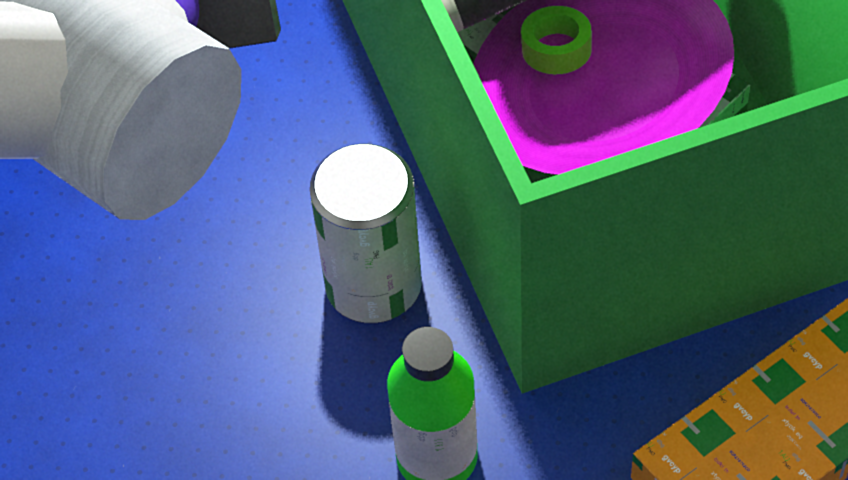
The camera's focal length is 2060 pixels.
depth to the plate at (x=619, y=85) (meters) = 1.41
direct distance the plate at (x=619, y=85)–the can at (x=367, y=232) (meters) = 0.24
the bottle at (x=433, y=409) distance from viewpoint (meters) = 1.23
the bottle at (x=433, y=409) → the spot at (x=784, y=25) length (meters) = 0.37
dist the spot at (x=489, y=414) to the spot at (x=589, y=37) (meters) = 0.27
